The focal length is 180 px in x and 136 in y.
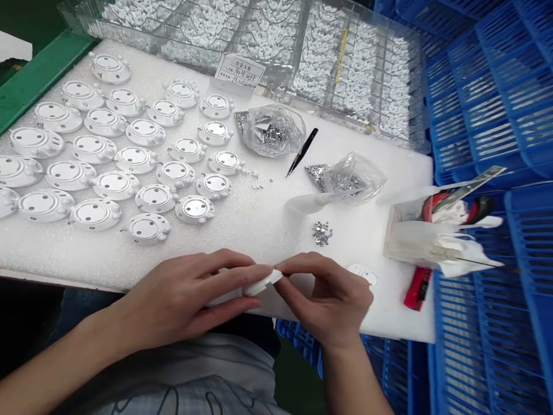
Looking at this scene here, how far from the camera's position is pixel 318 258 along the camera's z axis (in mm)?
168

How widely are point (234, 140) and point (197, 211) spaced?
14.6cm

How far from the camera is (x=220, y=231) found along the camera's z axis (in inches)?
8.10

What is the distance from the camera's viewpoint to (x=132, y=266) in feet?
0.50

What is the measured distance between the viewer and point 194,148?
0.654 ft

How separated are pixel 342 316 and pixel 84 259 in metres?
0.24

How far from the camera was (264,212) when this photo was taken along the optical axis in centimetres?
23.7

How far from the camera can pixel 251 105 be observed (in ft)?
0.94

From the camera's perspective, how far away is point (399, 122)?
456 millimetres

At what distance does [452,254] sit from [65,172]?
41.8 cm

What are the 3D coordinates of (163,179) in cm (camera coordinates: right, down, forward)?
(-12.3, -4.1, 17.9)

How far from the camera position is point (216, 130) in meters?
0.22

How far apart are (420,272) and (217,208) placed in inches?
11.92

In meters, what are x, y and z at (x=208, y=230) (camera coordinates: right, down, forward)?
(-0.078, 0.036, 0.199)

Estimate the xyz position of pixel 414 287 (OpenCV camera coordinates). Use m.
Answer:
(0.177, 0.143, 0.299)

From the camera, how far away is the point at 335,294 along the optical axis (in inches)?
6.68

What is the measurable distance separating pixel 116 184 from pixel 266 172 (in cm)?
17.9

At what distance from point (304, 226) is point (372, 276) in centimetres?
11.2
